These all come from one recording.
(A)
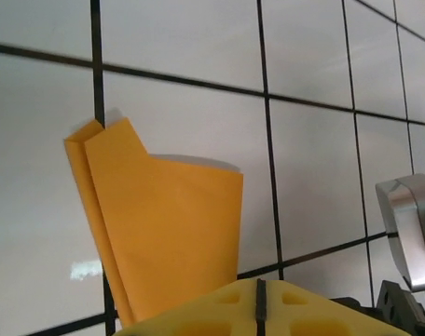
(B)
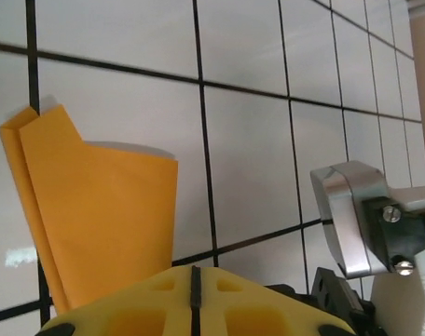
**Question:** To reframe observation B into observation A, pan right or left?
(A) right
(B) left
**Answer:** B

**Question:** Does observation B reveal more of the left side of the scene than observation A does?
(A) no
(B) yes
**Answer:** A

